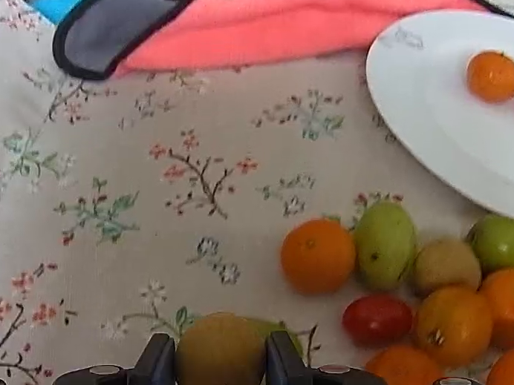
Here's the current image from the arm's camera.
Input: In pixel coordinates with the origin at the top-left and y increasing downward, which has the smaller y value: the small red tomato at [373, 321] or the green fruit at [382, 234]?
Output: the green fruit
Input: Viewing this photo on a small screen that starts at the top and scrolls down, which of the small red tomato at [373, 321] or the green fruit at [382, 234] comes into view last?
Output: the small red tomato
